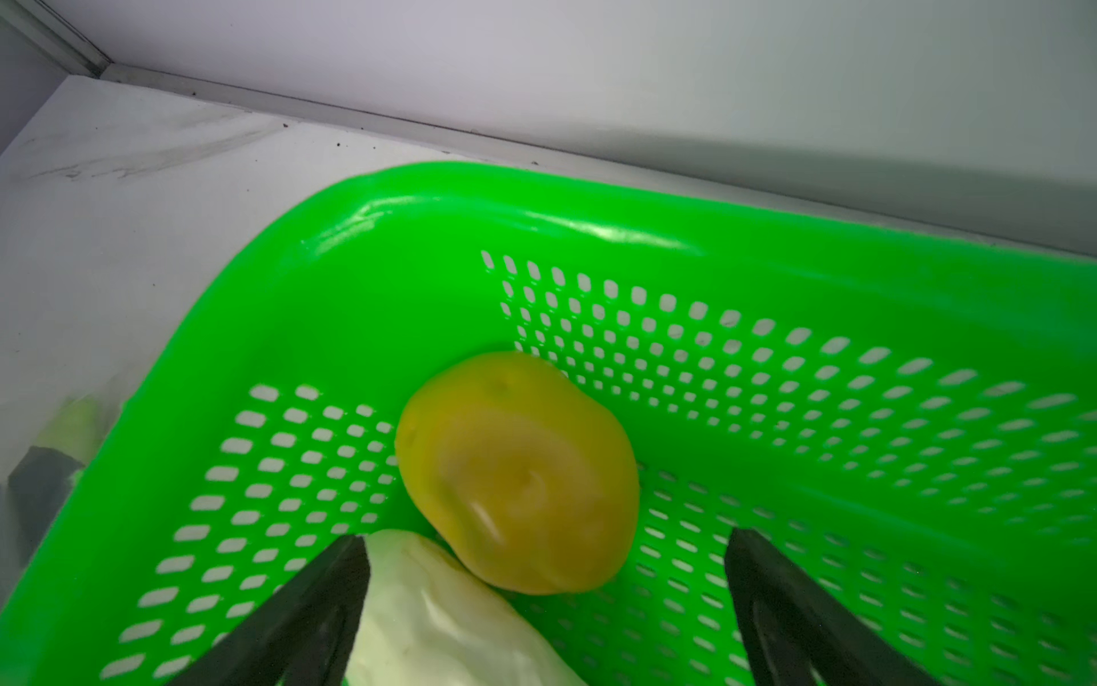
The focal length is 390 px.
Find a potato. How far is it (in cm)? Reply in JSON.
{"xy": [516, 469], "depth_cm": 11.5}
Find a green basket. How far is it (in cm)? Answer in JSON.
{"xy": [772, 238], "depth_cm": 7.9}
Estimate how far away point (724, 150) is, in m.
0.19
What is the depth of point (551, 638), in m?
0.14
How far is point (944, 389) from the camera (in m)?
0.09
